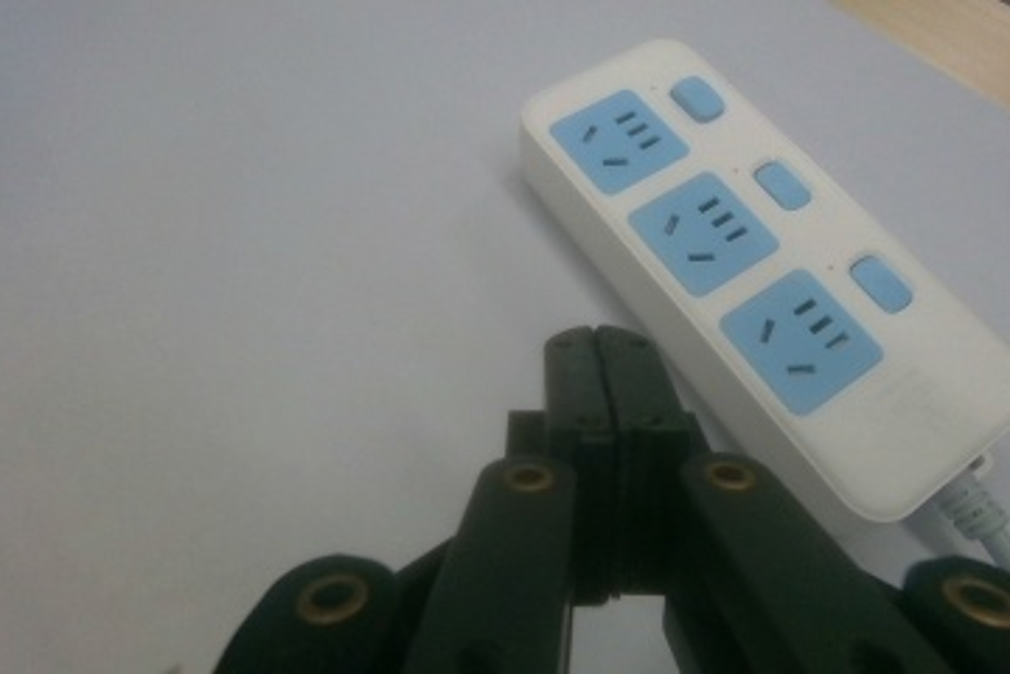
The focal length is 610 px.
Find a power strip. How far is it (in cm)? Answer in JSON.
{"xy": [862, 386], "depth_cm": 16.3}
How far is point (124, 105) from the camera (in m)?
0.237
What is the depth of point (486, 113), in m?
0.240
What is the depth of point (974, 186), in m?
0.232
